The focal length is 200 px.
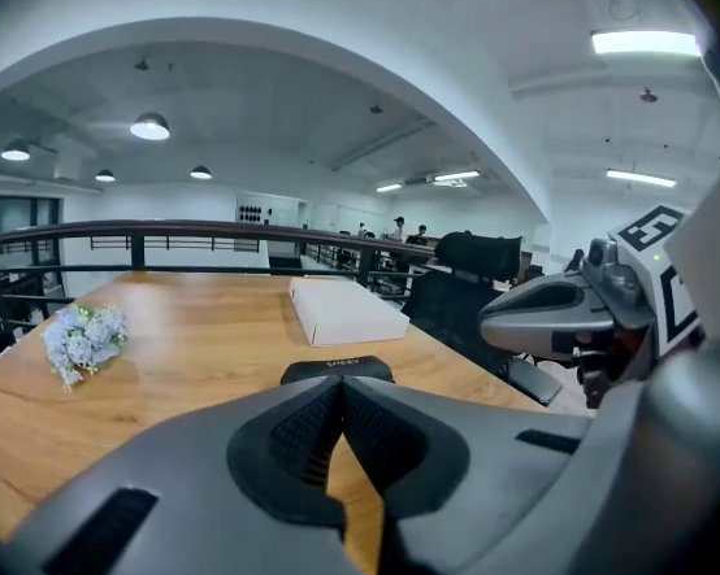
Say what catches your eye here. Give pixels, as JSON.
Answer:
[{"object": "case", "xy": [338, 370]}]

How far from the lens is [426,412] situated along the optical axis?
0.216 feet

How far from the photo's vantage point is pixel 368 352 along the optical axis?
15.98 inches

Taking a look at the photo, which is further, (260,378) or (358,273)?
(358,273)

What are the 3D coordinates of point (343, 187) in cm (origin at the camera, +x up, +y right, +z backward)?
(308.7, -46.3, -564.2)

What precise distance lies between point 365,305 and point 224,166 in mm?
5733

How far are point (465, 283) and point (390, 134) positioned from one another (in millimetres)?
4130

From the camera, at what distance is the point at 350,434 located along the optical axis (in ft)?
0.315

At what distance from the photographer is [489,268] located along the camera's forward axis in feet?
1.946

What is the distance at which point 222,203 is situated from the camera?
4.264 metres

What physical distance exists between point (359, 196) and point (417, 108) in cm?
497.5

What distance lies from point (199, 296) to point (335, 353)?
45.2 cm

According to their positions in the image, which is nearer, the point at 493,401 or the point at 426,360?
the point at 493,401

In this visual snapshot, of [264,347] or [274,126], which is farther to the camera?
[274,126]

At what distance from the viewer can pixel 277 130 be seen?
331.2 centimetres

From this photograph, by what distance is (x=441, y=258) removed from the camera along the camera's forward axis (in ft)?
2.496

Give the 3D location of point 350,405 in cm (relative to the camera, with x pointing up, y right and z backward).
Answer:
(-6.3, -0.4, -9.6)

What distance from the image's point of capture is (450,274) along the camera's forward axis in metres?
0.789
